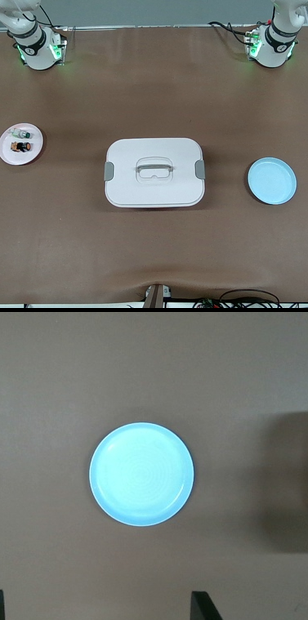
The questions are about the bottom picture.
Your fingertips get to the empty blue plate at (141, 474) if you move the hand 55 millimetres right, 53 millimetres up and 424 millimetres forward.
